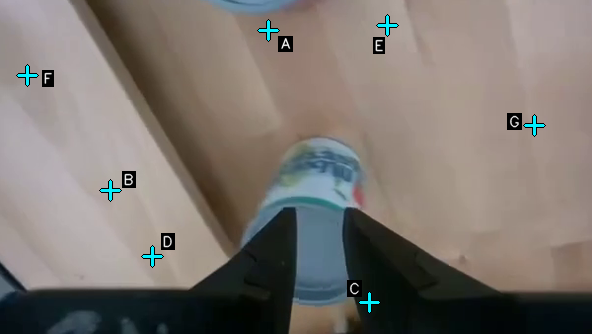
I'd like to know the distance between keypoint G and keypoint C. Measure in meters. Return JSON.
{"value_m": 0.18}
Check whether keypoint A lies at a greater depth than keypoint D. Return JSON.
{"value": false}
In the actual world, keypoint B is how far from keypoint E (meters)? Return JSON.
{"value_m": 0.20}
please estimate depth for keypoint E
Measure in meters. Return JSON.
{"value_m": 0.18}
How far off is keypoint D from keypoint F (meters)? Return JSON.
{"value_m": 0.14}
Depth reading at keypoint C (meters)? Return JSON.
{"value_m": 0.08}
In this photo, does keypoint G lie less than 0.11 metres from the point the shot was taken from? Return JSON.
{"value": false}
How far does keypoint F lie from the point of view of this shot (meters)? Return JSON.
{"value_m": 0.18}
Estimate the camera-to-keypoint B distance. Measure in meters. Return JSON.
{"value_m": 0.21}
